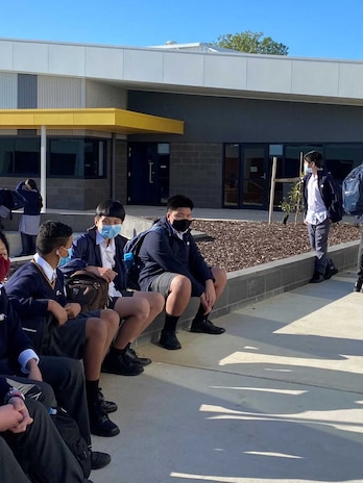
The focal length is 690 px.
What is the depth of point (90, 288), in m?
4.490
